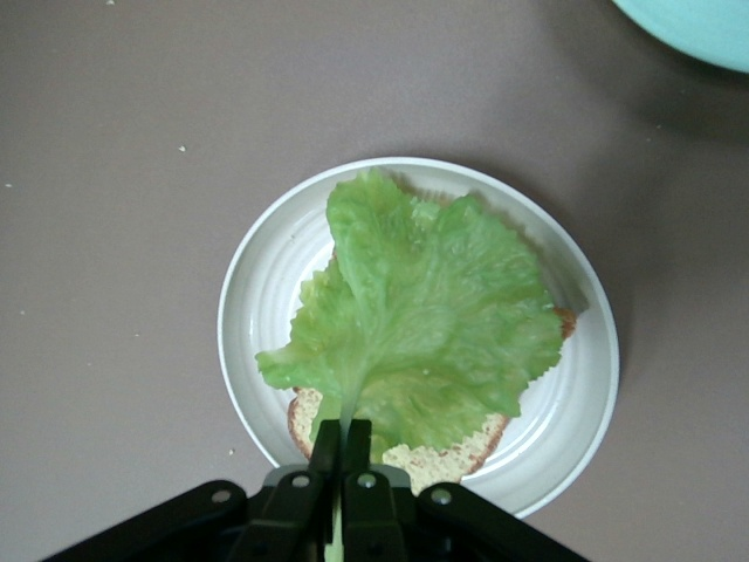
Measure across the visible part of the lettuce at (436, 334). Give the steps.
Physical span ≈ 10.0 cm
Endpoints: (312, 278), (533, 379)
Span in pixels = √((533 − 312)² + (379 − 278)²) = 243 px
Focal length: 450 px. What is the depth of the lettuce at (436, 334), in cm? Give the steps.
Depth = focal length × physical span ÷ span in pixels = 450 × 10.0 ÷ 243 = 18.5 cm
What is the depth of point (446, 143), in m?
0.217
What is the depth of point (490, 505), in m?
0.107
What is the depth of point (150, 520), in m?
0.101
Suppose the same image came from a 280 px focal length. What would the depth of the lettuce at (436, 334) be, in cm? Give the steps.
Depth = focal length × physical span ÷ span in pixels = 280 × 10.0 ÷ 243 = 11.5 cm
